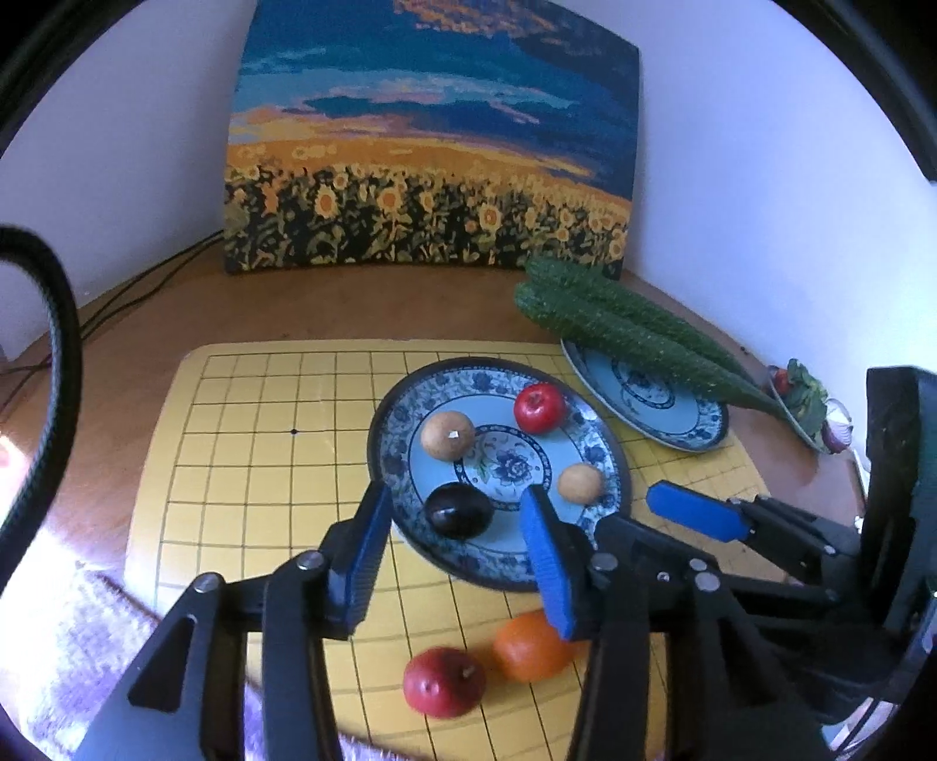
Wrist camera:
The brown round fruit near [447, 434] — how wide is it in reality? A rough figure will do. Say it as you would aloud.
one inch
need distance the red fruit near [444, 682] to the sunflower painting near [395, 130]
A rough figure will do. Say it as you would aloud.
sixteen inches
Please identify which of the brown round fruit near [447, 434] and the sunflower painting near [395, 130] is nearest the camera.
the brown round fruit
